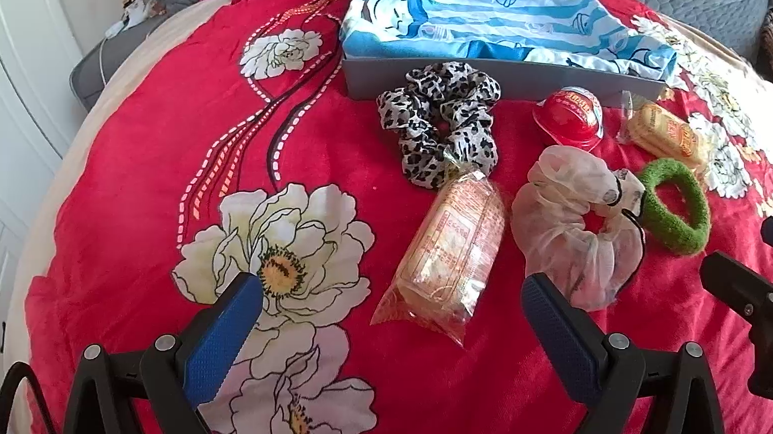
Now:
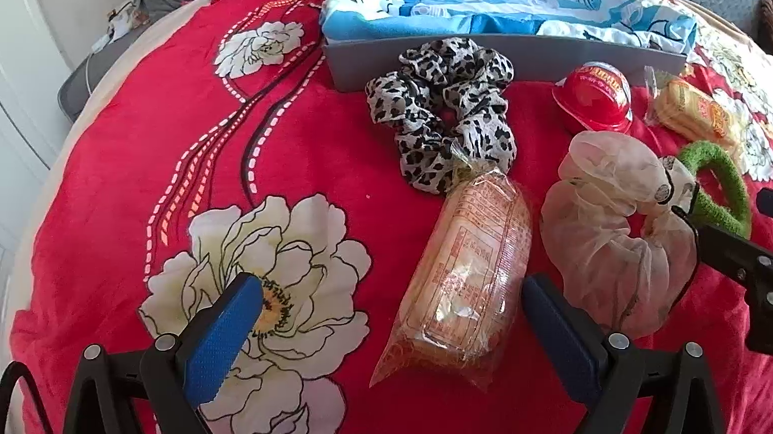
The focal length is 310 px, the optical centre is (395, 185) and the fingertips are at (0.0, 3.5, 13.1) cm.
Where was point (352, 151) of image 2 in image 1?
[363, 150]
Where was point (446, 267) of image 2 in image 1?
[432, 239]
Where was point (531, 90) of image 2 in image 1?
[515, 108]
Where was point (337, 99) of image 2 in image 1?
[351, 105]
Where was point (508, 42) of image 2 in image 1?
[498, 66]
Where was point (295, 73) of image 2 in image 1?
[314, 79]
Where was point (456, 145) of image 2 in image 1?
[448, 150]
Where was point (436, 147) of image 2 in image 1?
[431, 151]
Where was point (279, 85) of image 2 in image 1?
[300, 89]
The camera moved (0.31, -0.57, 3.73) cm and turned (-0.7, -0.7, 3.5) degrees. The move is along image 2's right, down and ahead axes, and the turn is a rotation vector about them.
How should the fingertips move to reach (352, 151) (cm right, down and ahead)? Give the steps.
In image 1: (363, 150)
Lens distortion: too large to triangulate
Depth by eye ≈ 17.5 cm
Right of the camera = (x − centre x) × depth / focal length = (352 − 395) × 17.5 / 310 = -2.4 cm
Down from the camera = (y − centre y) × depth / focal length = (151 − 185) × 17.5 / 310 = -1.9 cm
From the fingertips = (right, down, depth) − fingertips = (-2.4, -1.9, 17.5) − (0.0, 3.5, 13.1) = (-2.4, -5.4, 4.4) cm
Between the fingers? no
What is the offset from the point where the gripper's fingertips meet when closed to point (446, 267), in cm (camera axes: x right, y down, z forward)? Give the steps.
In image 1: (432, 239)
Lens distortion: small
Corrected for the turn = (432, 239) rotated by (0.7, 0.7, -3.5) degrees = (439, 233)
Disparity in y = 233 − 267 = -34 px
Pixels from centre = 233 − 185 = 48 px
Depth = (focal length × move down − pixels from centre × move ahead) / disparity = (310 × (-0.57) − 48 × 3.73) / (-34) = (-176.7 − 179.04) / (-34) = -355.74 / (-34) = 10.5 cm
Right of the camera = (x − centre x) × depth / focal length = (446 − 395) × 10.5 / 310 = 1.7 cm
Down from the camera = (y − centre y) × depth / focal length = (267 − 185) × 10.5 / 310 = 2.8 cm
From the fingertips = (right, down, depth) − fingertips = (1.7, 2.8, 10.5) − (0.0, 3.5, 13.1) = (1.7, -0.7, -2.6) cm
Between the fingers? maybe
